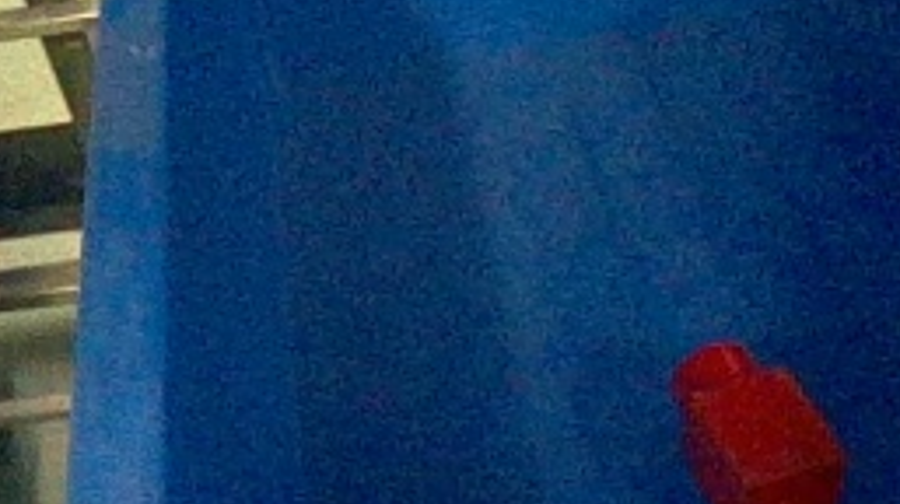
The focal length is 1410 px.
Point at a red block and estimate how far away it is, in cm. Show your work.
Position in the image: (761, 442)
Endpoints: (694, 472), (819, 409)
Size in pixels = √((819 − 694)² + (472 − 409)²) = 140 px
True size ≈ 4.0 cm
Distance = focal length × true size ÷ size in pixels = 1410 × 4.0 ÷ 140 = 40.3 cm
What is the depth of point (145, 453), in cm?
23.8
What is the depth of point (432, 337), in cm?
48.2
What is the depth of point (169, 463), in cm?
24.0
